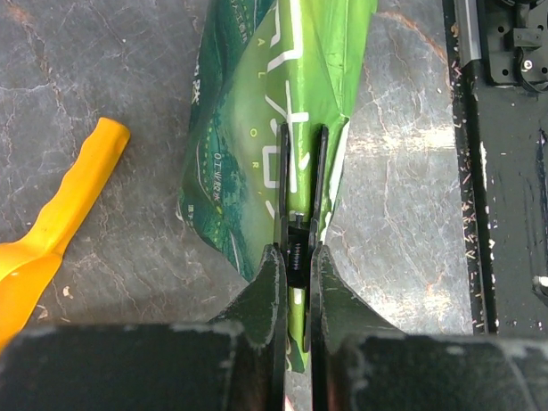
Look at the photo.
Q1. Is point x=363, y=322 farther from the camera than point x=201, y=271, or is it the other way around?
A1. point x=201, y=271

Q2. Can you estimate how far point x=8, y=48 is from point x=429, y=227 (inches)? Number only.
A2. 15.4

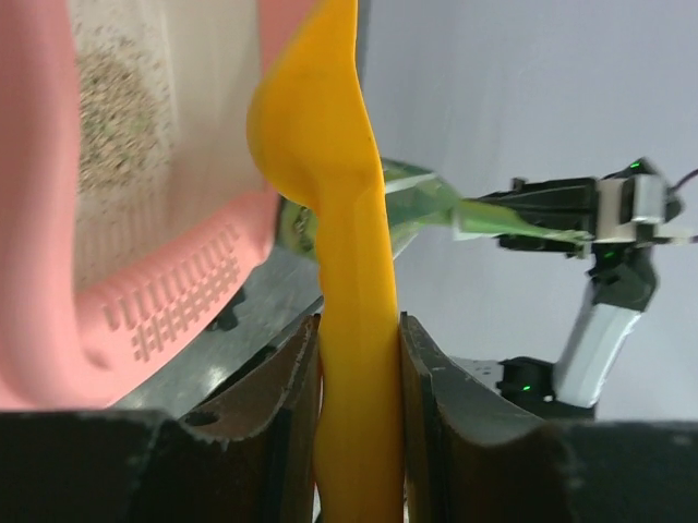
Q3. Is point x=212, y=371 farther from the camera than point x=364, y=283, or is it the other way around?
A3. point x=212, y=371

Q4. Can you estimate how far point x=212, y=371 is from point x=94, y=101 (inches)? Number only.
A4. 13.4

